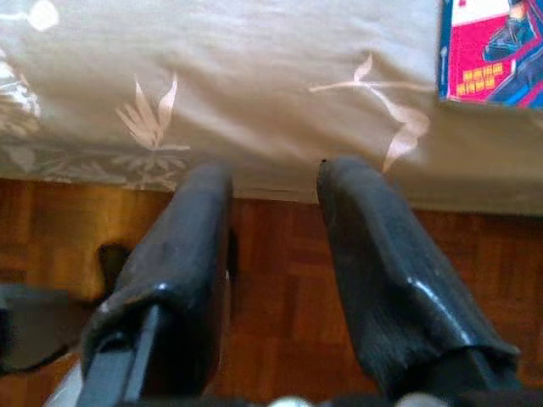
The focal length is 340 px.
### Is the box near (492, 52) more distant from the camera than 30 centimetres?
No.

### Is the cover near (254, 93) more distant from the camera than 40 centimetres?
No.

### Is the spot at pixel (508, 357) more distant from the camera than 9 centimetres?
No.

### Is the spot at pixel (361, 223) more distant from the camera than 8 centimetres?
No.

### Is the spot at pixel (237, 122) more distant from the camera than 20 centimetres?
Yes.

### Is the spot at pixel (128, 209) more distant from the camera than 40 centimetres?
Yes.

